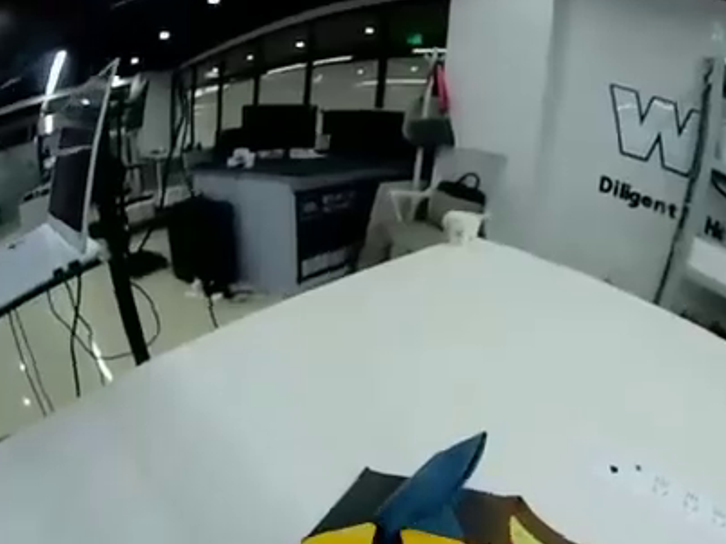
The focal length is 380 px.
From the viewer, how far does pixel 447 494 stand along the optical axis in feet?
0.390

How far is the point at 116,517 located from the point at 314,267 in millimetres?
2030

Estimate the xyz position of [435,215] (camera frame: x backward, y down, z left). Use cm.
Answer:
(-221.1, -34.3, -41.8)

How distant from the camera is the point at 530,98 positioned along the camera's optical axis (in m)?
1.948

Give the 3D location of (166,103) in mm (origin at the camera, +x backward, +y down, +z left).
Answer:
(-5095, -2847, 3075)

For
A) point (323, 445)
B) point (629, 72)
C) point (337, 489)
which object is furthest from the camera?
point (629, 72)

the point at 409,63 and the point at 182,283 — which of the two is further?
the point at 409,63

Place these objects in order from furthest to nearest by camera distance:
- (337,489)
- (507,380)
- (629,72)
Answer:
1. (629,72)
2. (507,380)
3. (337,489)

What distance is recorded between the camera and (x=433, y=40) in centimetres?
288.9

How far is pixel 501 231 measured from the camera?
2284 millimetres

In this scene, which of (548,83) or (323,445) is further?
(548,83)

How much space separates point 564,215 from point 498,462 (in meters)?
2.333

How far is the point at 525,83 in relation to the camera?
1.941 meters

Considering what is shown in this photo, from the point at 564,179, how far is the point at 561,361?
213.4cm

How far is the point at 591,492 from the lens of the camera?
248 mm

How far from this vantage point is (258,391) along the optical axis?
1.196 feet

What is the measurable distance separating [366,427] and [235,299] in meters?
2.036

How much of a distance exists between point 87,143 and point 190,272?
218.9cm

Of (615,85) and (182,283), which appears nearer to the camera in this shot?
(615,85)

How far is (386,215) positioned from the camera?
7.388 ft

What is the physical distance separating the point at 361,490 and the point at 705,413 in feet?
1.592

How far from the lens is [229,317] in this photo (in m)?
1.998

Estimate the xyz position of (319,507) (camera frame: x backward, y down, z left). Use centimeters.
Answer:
(-24.1, 17.1, 3.4)
